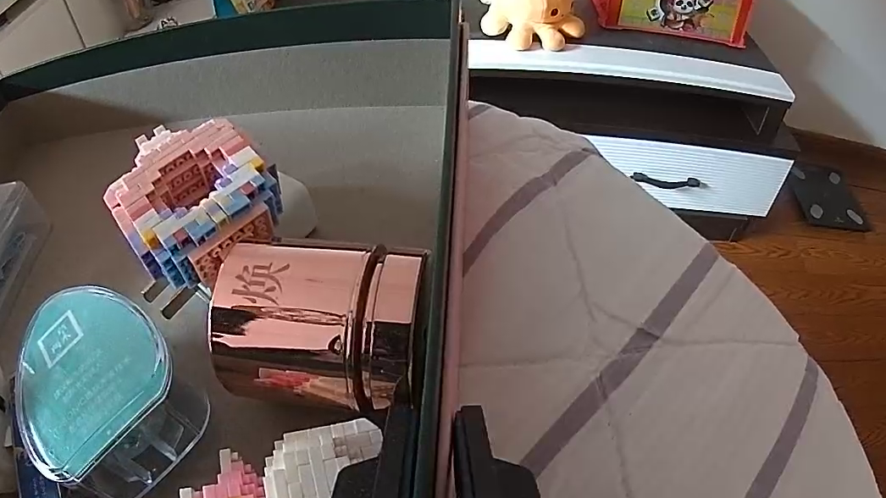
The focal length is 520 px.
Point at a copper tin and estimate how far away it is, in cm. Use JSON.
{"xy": [311, 322], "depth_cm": 12.1}
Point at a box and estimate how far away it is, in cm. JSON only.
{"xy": [692, 1], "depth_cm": 82.0}
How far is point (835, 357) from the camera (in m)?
0.888
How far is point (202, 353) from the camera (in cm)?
15.8
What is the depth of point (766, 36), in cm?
101.9
